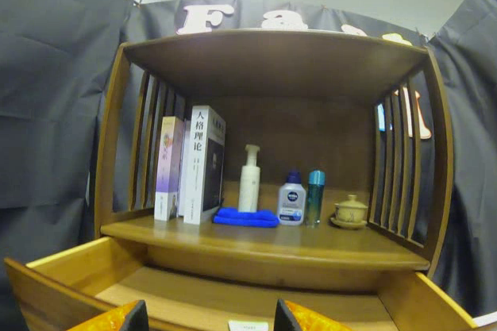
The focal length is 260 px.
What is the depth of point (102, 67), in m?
0.927
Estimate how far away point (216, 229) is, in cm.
47.5
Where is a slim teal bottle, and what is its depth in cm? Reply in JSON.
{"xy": [316, 180], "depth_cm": 54.3}
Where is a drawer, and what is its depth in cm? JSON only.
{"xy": [104, 273], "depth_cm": 38.8}
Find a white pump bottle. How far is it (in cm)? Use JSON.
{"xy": [248, 172], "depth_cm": 57.7}
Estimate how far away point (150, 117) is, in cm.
52.2
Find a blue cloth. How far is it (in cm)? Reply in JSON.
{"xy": [263, 217], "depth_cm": 52.3}
